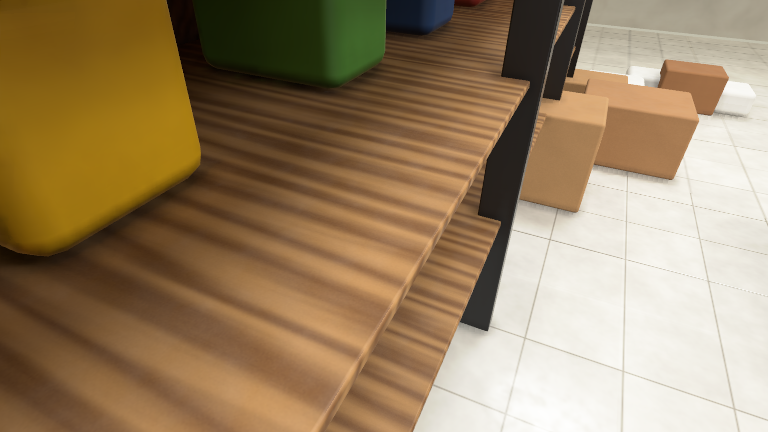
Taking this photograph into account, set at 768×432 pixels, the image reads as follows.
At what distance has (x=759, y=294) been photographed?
1700mm

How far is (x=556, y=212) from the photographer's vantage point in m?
2.132

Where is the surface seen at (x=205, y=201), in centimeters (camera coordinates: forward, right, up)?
(59.9, -23.8, 1.9)

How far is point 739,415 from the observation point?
128.7 centimetres

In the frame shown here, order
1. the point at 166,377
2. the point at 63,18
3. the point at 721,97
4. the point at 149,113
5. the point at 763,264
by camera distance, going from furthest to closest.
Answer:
the point at 721,97 → the point at 763,264 → the point at 149,113 → the point at 63,18 → the point at 166,377

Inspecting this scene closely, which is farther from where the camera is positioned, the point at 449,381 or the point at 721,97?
the point at 721,97

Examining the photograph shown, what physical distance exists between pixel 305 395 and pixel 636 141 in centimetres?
250.7

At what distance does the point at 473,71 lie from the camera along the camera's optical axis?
43.34 inches

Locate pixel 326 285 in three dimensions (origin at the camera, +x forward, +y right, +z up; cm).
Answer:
(47.2, -6.0, -7.3)

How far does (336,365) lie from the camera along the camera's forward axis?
39.0 cm

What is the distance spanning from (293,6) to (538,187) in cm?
157.7

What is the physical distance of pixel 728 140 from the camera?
2853mm

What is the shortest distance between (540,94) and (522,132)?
0.336 feet

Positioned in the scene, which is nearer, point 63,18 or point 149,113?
point 63,18

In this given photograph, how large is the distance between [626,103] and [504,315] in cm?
149.1

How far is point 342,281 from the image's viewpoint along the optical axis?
1.566 ft

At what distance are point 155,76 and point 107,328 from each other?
288mm

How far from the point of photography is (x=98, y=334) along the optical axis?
16.24 inches

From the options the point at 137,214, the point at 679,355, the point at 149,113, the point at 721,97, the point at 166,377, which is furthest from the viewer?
the point at 721,97

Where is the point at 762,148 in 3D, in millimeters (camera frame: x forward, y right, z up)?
(2766, 2327, 415)

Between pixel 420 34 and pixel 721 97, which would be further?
pixel 721 97

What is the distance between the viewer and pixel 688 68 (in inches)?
124.92

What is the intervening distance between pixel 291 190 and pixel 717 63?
5176mm
